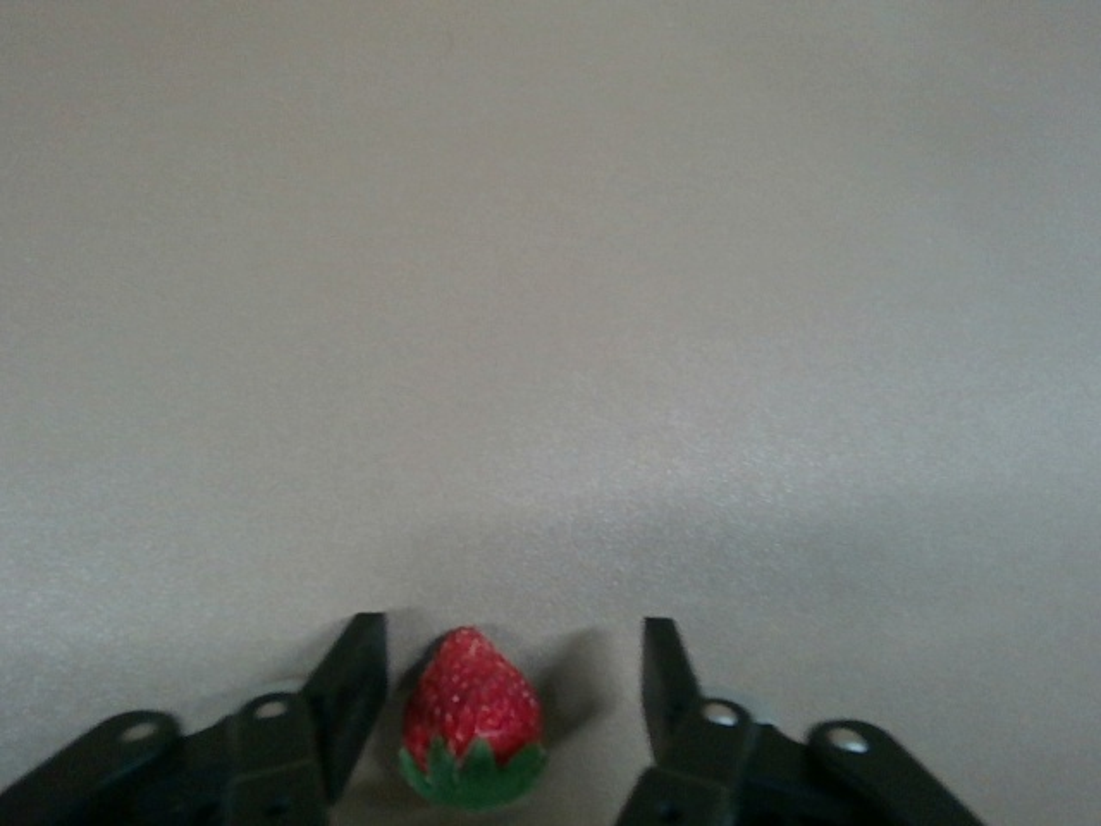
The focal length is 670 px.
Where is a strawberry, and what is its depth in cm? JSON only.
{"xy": [472, 727], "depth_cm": 13.4}
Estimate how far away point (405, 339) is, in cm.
17.5
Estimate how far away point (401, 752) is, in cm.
13.9
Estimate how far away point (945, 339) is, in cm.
21.5
